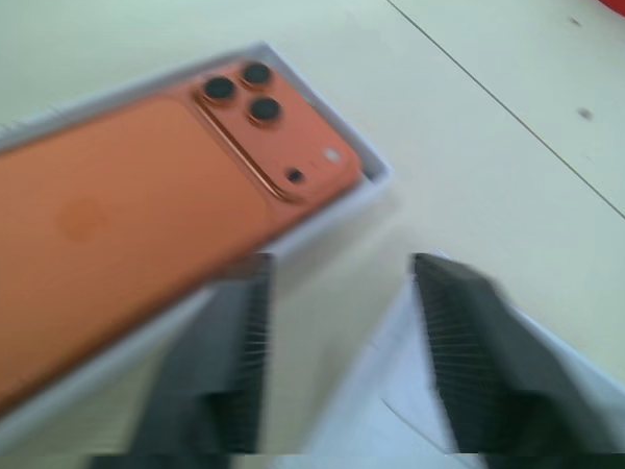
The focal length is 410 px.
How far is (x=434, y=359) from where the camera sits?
0.286ft

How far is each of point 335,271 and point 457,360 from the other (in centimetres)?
9.9

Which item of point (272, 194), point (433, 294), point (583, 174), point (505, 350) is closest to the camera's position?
point (505, 350)

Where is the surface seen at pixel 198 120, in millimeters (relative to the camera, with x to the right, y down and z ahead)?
(-48, -48, 172)

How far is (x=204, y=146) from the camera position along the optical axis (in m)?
0.166

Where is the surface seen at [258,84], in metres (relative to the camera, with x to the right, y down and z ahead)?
(-0.024, -0.067, 0.185)

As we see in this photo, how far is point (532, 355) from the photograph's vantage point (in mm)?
65

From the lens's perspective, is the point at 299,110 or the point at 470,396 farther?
the point at 299,110

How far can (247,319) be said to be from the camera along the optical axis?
71 millimetres

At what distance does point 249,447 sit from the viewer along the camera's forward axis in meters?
0.070

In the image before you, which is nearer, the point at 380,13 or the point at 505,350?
the point at 505,350

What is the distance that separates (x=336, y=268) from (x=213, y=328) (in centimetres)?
10.9

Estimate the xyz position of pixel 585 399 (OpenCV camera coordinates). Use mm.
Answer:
(41, 25, 61)

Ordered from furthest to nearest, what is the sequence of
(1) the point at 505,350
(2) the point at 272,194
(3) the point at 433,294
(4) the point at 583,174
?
(4) the point at 583,174
(2) the point at 272,194
(3) the point at 433,294
(1) the point at 505,350

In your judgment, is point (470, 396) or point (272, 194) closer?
point (470, 396)

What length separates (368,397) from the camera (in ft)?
0.477

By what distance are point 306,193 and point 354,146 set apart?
56 millimetres

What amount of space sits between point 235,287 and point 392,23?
26.7 centimetres

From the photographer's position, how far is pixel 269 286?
0.089 metres

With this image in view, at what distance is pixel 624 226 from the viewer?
0.785 feet

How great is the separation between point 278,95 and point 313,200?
0.182 ft

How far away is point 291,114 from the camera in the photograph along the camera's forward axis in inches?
7.27

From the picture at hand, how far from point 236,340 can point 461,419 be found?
43mm
